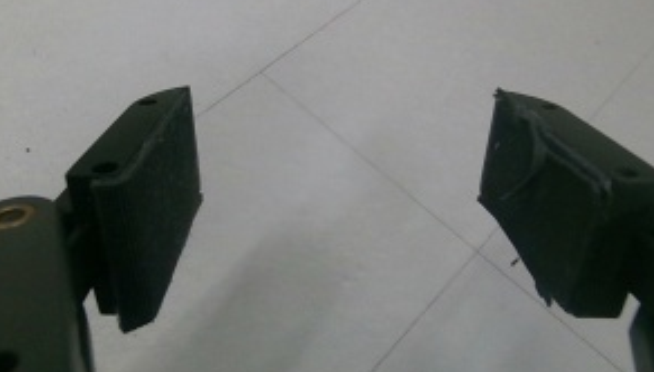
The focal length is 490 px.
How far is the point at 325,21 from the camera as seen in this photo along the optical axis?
0.181m

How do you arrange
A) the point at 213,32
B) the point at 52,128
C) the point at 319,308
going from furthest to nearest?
the point at 213,32 > the point at 52,128 > the point at 319,308

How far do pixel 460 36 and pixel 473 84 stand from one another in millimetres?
22

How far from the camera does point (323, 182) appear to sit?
0.149 meters

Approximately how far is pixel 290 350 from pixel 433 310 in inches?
1.57

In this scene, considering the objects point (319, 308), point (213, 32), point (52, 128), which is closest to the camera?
point (319, 308)

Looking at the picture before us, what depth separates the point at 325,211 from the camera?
0.145m

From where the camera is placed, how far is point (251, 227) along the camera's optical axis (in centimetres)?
14.2

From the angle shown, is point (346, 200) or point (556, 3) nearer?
point (346, 200)

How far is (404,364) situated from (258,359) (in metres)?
0.037

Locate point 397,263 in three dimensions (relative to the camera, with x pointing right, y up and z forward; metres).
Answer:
(0.020, -0.022, 0.139)

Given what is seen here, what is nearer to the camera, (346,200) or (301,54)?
(346,200)

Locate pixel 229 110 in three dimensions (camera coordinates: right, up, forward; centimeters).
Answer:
(-3.2, 2.5, 16.0)

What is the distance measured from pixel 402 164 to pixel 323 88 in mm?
38

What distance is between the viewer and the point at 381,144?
0.157 metres

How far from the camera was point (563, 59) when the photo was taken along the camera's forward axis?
0.176 metres

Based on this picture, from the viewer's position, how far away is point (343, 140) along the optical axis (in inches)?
6.16

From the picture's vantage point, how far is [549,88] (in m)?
0.170

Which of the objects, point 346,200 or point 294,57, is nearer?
point 346,200

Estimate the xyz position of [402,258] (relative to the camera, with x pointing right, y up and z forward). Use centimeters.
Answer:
(2.1, -2.1, 14.0)

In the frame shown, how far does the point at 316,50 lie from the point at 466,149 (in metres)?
0.063

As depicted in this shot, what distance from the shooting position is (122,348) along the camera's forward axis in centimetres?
12.5

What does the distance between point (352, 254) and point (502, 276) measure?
1.66 inches
